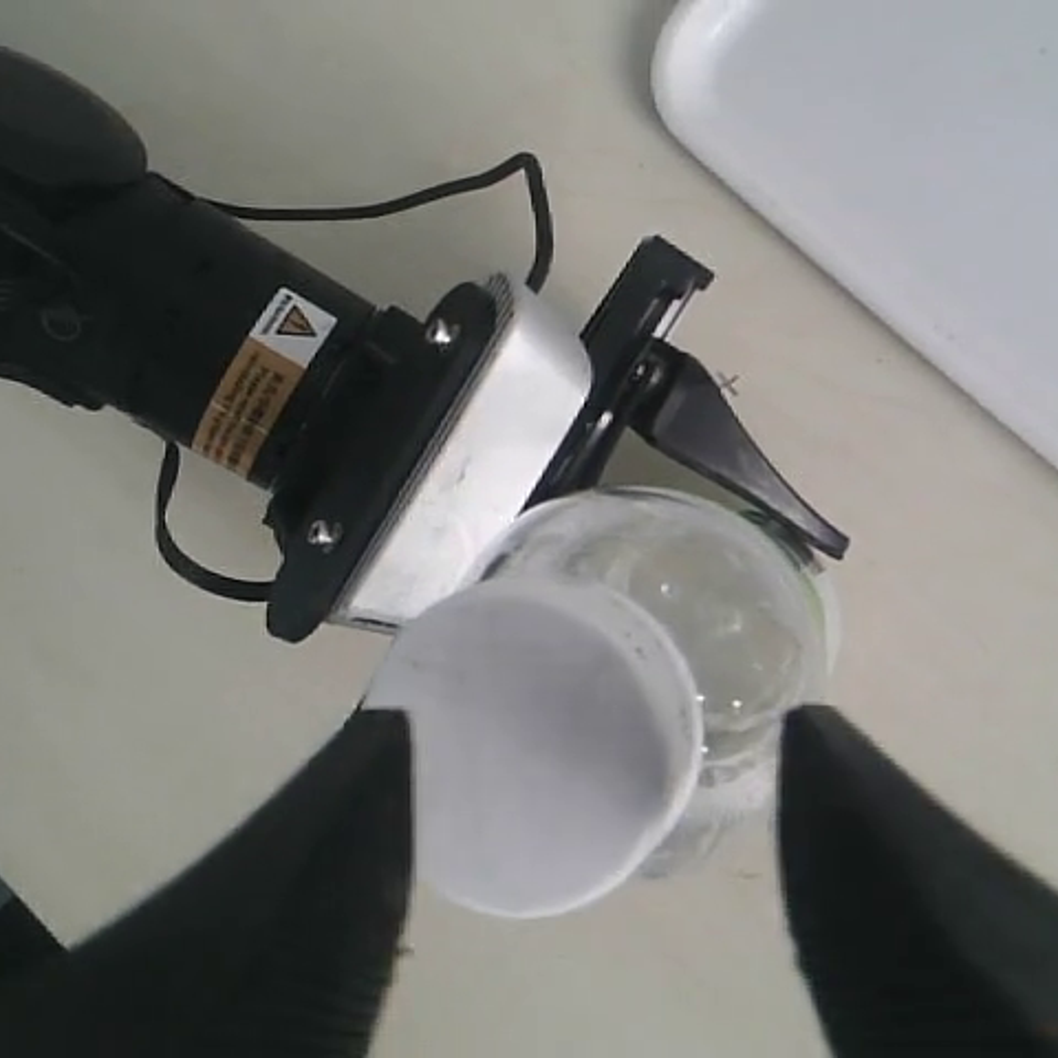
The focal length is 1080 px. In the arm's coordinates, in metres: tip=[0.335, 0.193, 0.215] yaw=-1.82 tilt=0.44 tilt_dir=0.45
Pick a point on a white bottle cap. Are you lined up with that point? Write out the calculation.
White bottle cap: pixel (545, 750)
Spot straight below the gripper: (608, 786)
Gap right in the image ≈ -0.008 m
Gap up in the image ≈ 0.003 m
Image right, in the arm's axes = (cos(yaw), sin(yaw)) = (cos(-1.82), sin(-1.82)) = (-0.247, -0.969)
Image up, in the arm's axes = (-sin(yaw), cos(yaw)) = (0.969, -0.247)
Move = gap right × image right + gap up × image up = -0.008 × (-0.247, -0.969) + 0.003 × (0.969, -0.247) = (0.005, 0.007) m
New position = tip + move = (0.335, 0.193) + (0.005, 0.007) = (0.340, 0.200) m
Distance to move = √(0.005² + 0.007²) = 0.009 m
Lined up (within 0.02 m)? 0.009 < 0.02, so yes
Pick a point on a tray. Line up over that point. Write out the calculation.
Tray: pixel (1034, 243)
Spot straight below the gripper: (608, 786)
Gap right in the image ≈ 0.069 m
Gap up in the image ≈ 0.106 m
Image right, in the arm's axes = (cos(yaw), sin(yaw)) = (cos(-1.82), sin(-1.82)) = (-0.247, -0.969)
Image up, in the arm's axes = (-sin(yaw), cos(yaw)) = (0.969, -0.247)
Move = gap right × image right + gap up × image up = 0.069 × (-0.247, -0.969) + 0.106 × (0.969, -0.247) = (0.086, -0.093) m
New position = tip + move = (0.335, 0.193) + (0.086, -0.093) = (0.421, 0.100) m
Distance to move = √(0.086² + (-0.093)²) = 0.127 m
Lined up before the move (within 0.02 m)? 0.127 ≥ 0.02, so no
